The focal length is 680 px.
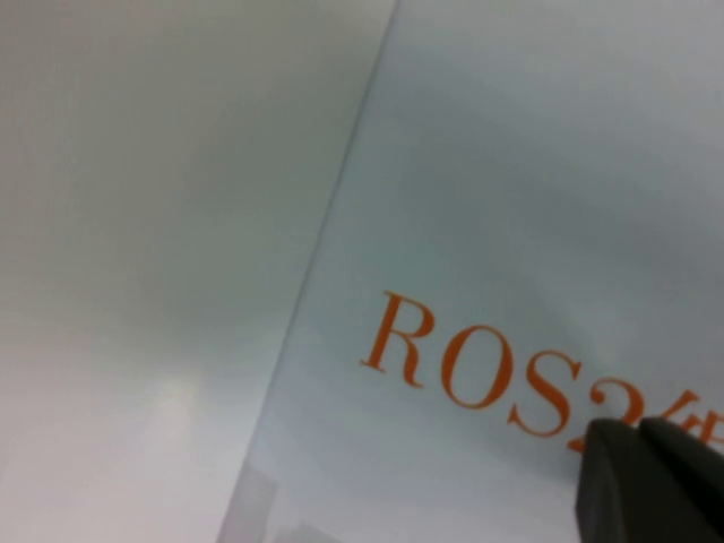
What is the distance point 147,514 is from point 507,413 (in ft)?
0.289

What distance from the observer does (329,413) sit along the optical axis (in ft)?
0.508

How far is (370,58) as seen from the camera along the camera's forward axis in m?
0.151

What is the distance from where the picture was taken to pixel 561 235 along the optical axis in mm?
145

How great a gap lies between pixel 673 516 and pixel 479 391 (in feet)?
0.211

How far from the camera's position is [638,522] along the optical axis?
84 millimetres

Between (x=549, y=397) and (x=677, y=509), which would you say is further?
(x=549, y=397)

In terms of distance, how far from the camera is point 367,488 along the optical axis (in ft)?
0.509

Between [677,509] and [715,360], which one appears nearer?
[677,509]

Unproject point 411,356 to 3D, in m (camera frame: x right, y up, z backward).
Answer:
(0.011, -0.015, -0.150)

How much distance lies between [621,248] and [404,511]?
0.241 feet

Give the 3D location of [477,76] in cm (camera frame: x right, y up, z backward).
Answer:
(2.6, 4.6, -15.1)

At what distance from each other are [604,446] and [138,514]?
0.112 m

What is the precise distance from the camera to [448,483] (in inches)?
5.91

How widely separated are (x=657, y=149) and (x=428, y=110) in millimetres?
48

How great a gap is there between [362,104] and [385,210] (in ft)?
0.078

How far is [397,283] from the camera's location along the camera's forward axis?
0.151 m

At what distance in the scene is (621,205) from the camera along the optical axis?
14.2cm

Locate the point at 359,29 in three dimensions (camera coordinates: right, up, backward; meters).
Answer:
(0.000, 0.056, -0.151)

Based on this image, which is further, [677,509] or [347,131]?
[347,131]

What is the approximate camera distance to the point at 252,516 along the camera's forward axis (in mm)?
158
